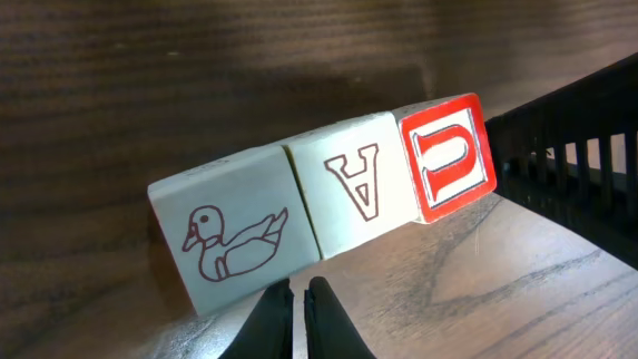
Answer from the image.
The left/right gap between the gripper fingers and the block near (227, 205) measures 1.4 cm left.
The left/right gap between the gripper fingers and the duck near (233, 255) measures 1.3 cm left.
